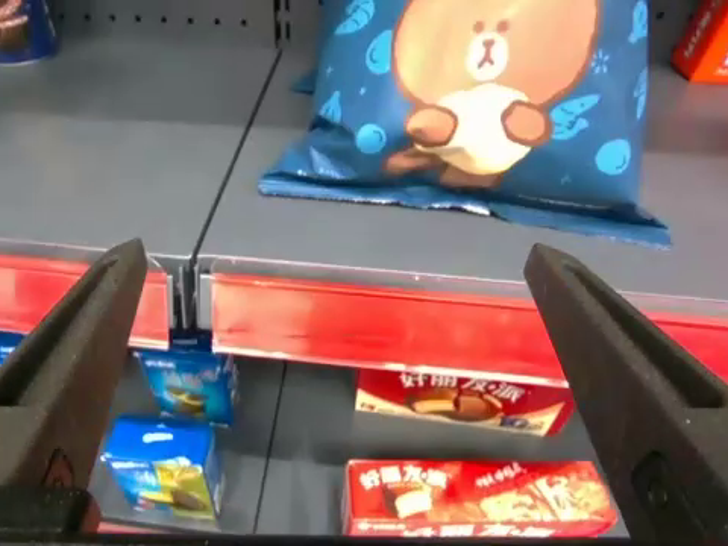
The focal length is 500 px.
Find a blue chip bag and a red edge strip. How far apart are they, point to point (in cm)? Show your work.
Blue chip bag: pixel (480, 103), depth ≈ 25.3 cm
Red edge strip: pixel (358, 326), depth ≈ 24.9 cm
Gap across the image ≈ 13.0 cm
Depth gap = 25.3 - 24.9 = 0.4 cm
Distance = √(gap across the image² + depth gap²) = √(13.0² + 0.4²) = 13.0 cm
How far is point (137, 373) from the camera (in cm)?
67.5
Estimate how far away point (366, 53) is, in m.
0.262
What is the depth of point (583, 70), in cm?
23.9
